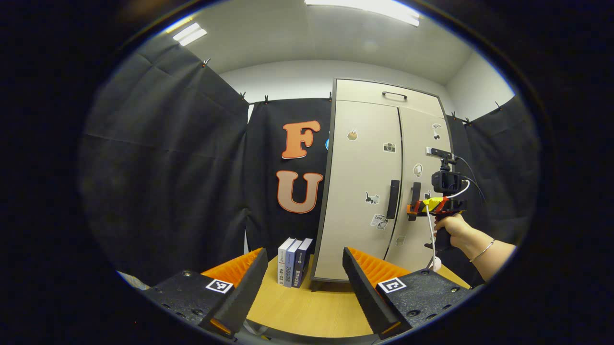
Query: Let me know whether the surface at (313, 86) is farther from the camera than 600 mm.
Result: Yes.
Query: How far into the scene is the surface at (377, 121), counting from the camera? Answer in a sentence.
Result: The depth is 503 mm.
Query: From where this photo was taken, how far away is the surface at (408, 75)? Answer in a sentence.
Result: It's roughly 1187 mm from the lens.
